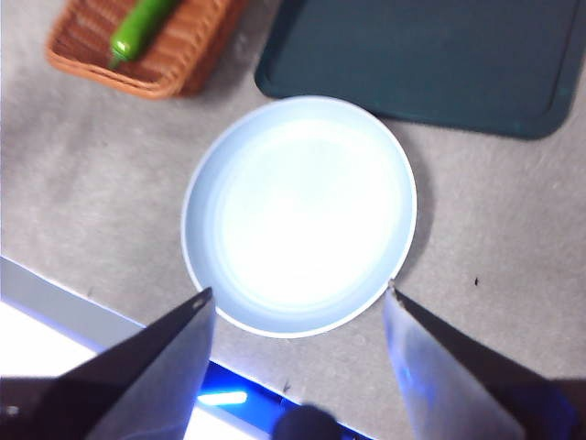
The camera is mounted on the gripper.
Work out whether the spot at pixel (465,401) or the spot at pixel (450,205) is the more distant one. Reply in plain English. As for the spot at pixel (465,401) and the spot at pixel (450,205), the farther away is the spot at pixel (450,205).
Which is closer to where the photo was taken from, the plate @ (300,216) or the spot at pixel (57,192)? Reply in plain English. From the camera's viewpoint, the closer of the plate @ (300,216) and the spot at pixel (57,192) is the plate @ (300,216).
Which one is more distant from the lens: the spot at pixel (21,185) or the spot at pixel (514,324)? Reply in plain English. Of the spot at pixel (21,185) and the spot at pixel (514,324), the camera is farther from the spot at pixel (21,185).
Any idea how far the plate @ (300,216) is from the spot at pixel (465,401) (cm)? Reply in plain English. The distance separating the plate @ (300,216) and the spot at pixel (465,401) is roughly 27.6 cm.
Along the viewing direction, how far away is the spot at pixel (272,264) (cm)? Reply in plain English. Relative to the camera, the spot at pixel (272,264) sits at a depth of 35.2 cm.
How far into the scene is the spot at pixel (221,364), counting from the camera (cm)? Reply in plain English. From the lens, the spot at pixel (221,364) is about 34.4 cm away.
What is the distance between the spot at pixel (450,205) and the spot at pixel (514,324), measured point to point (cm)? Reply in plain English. The distance from the spot at pixel (450,205) to the spot at pixel (514,324) is 9.4 cm.
